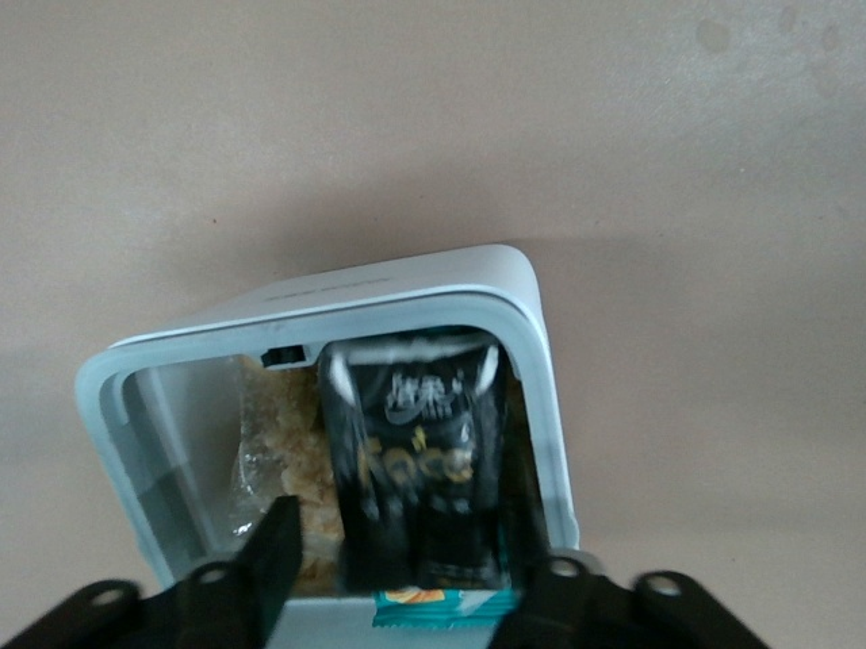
(1) how much do we shift the wrist sideways to center the fingers on the teal wrapper
I need it in centimeters. Reply in plain English.
Solution: Roughly 0.3 centimeters right for the teal wrapper.
(2) How far should I advance the hand so its fingertips are level with the teal wrapper? I need it in centimeters. Reply in plain English.
Solution: About 1.2 centimeters, forward only.
